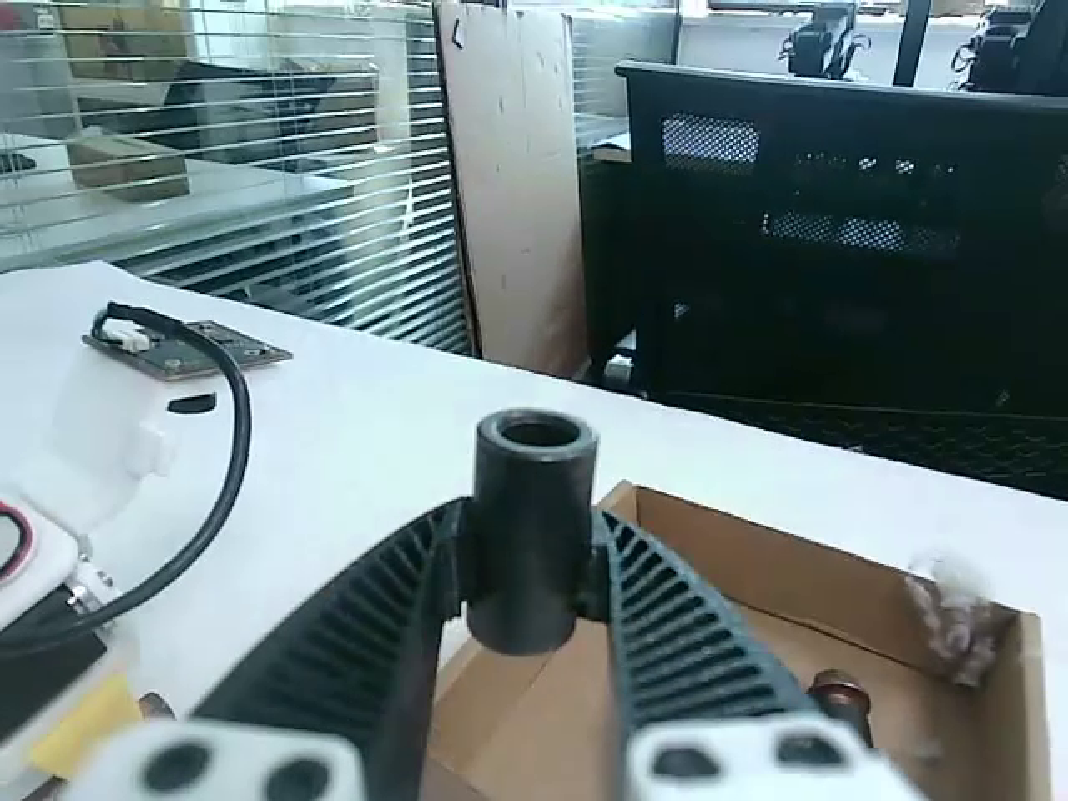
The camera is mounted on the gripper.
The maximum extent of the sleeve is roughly 1.6 inches.
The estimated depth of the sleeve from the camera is 4.7 inches.
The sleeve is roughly 0.8 inches across.
